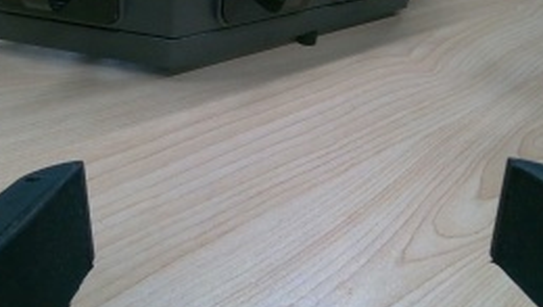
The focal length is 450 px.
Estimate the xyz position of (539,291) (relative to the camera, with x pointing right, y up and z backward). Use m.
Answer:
(0.051, -0.026, -0.089)

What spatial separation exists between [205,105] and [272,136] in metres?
0.048

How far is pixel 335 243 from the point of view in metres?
0.206

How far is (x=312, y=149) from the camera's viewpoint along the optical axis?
25.8 centimetres

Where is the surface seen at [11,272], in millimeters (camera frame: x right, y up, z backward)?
(-39, -18, -65)

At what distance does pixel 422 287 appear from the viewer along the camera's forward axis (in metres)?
0.195

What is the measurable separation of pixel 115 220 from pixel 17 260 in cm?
13.4

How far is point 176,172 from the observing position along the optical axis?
0.742 ft

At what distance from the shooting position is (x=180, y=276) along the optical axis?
180mm

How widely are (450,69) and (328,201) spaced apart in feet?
0.649

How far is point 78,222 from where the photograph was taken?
0.088 m

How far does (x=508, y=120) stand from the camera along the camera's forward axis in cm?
31.7

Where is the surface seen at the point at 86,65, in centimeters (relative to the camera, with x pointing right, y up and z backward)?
(-12.3, 5.8, -29.1)

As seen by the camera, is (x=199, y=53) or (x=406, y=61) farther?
(x=406, y=61)

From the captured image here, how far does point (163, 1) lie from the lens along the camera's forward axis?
0.255m

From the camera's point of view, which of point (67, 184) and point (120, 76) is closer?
point (67, 184)

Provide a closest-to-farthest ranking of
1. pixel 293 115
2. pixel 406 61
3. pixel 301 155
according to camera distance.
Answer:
pixel 301 155 < pixel 293 115 < pixel 406 61

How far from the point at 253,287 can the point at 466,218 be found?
0.119 metres

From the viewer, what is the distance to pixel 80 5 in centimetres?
25.6

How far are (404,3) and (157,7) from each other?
0.262 meters

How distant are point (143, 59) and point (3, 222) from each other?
226mm

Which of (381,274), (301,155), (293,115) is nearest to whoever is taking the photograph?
(381,274)
